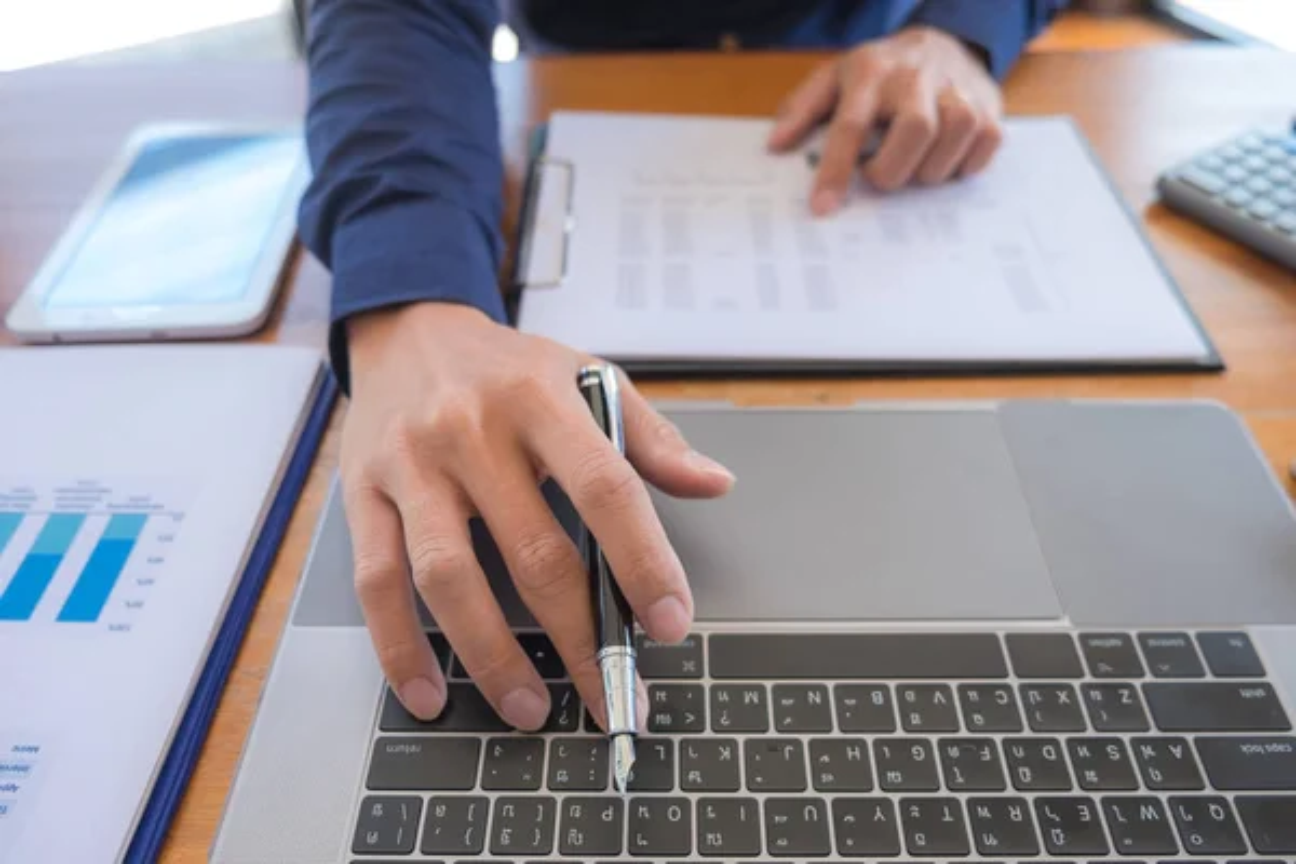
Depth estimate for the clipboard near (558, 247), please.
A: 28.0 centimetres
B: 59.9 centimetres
B
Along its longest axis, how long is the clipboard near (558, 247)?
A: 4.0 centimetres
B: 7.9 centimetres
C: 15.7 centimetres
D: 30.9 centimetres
D
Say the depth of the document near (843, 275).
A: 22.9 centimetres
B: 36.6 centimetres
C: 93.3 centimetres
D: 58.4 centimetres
D
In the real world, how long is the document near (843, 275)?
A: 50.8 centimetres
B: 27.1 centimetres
B
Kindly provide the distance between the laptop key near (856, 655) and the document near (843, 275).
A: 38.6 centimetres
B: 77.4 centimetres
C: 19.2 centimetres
C
